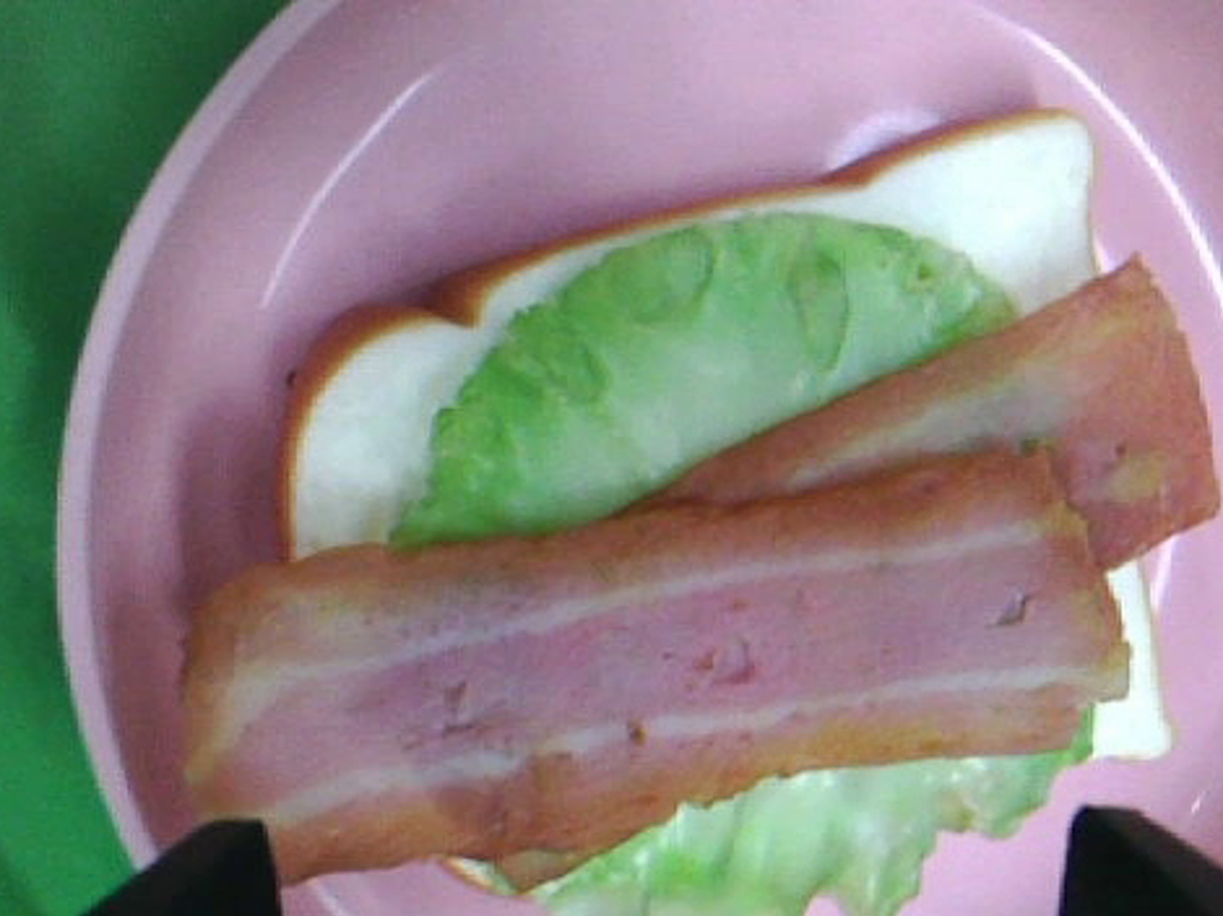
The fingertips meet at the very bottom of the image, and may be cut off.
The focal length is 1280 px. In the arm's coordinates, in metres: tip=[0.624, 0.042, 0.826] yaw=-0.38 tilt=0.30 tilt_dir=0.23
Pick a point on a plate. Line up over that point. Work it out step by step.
Plate: pixel (391, 144)
Going straight down, the gripper lands at: (557, 724)
Offset right in the picture: about -0.019 m
Offset up in the picture: about 0.077 m
Picture right, in the arm's axes = (cos(yaw), sin(yaw)) = (cos(-0.38), sin(-0.38)) = (0.929, -0.371)
Picture up, in the arm's axes = (-sin(yaw), cos(yaw)) = (0.371, 0.929)
Move = offset right * picture right + offset up * picture up = -0.019 * (0.929, -0.371) + 0.077 * (0.371, 0.929) = (0.011, 0.079) m
Goal = tip + move = (0.624, 0.042) + (0.011, 0.079) = (0.635, 0.121) m
Length of the move = sqrt(0.011^2 + 0.079^2) = 0.080 m
Lined up before moving (within 0.02 m)? 0.080 >= 0.02, so no
